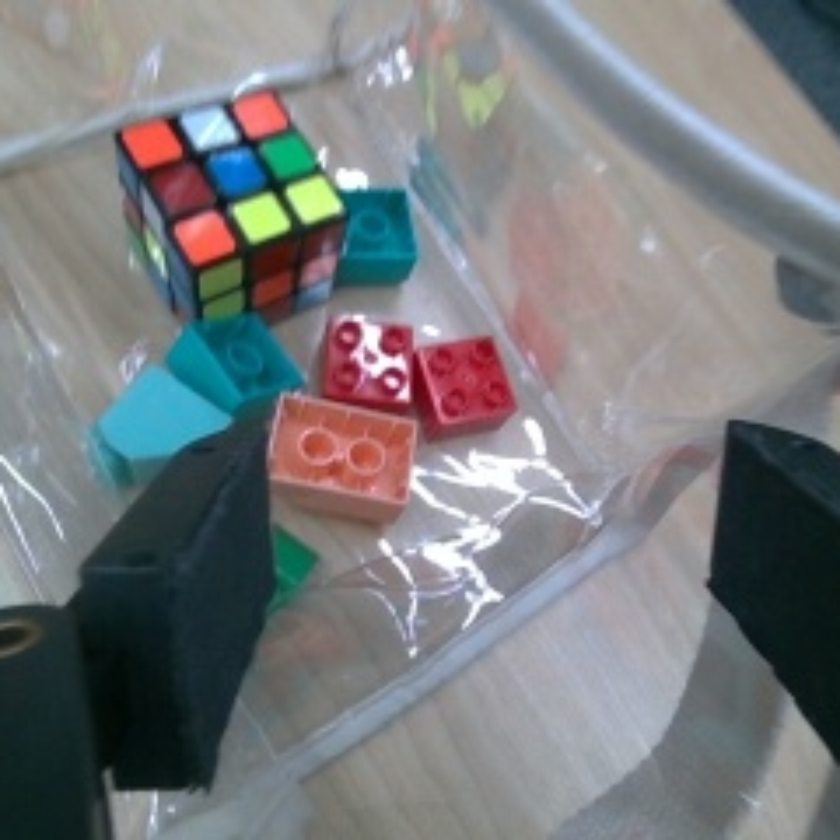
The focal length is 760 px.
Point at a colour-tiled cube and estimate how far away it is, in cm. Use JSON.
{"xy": [236, 215], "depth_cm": 23.5}
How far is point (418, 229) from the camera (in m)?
0.321
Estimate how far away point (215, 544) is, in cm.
7.7
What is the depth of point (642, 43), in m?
0.402
